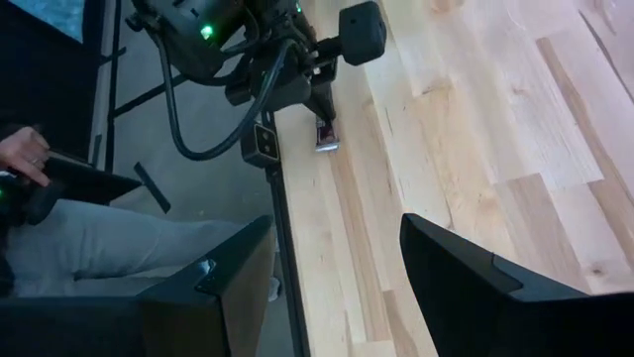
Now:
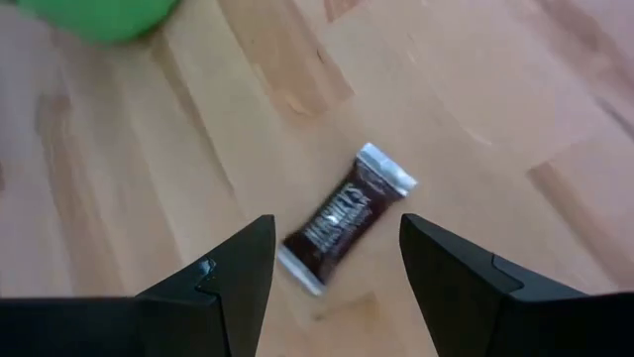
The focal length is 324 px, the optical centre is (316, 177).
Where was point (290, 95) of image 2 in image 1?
[437, 0]
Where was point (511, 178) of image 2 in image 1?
[535, 40]
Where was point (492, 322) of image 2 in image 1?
on the gripper
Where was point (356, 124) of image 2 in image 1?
[467, 14]
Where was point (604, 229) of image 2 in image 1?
[570, 62]
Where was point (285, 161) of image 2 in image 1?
[428, 29]
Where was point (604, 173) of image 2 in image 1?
[580, 39]
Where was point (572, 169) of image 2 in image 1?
[565, 37]
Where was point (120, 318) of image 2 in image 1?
on the gripper
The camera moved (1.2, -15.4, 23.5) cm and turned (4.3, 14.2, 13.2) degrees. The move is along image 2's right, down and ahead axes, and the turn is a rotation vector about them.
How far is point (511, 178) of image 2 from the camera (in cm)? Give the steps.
In image 1: (535, 40)
Lens distortion: small
Without the rotation = (535, 40) rotated by (-4.3, -14.2, -13.2) degrees = (401, 49)
Parallax in y = 49 - 178 = -129 px
Pixels from centre = 49 - 177 = -128 px
Depth = (focal length * move down - pixels from centre * move ahead) / parallax = (324 * (-15.4) - (-128) * 23.5) / (-129) = (-4989.6 - (-3008)) / (-129) = -1981.6 / (-129) = 15.4 cm
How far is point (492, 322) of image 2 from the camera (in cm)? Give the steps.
In image 1: it moves with the camera, so can't triangulate
Depth ≈ 6.3 cm
